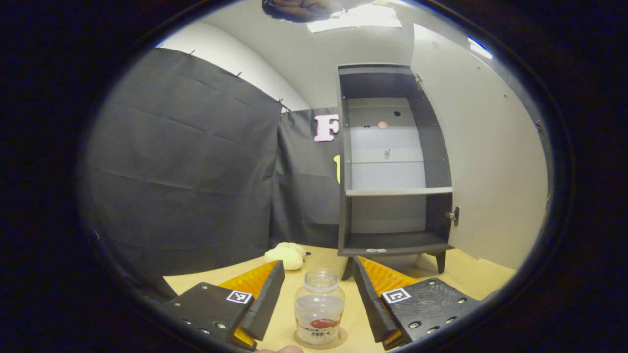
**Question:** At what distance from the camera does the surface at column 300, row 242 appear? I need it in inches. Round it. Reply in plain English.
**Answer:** About 41 inches from the camera.

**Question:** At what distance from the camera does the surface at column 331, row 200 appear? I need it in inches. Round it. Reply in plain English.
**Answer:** About 41 inches from the camera.

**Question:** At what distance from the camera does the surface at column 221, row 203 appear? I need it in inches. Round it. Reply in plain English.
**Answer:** About 32 inches from the camera.

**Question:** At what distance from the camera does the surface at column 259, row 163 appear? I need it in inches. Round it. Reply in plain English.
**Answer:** About 44 inches from the camera.

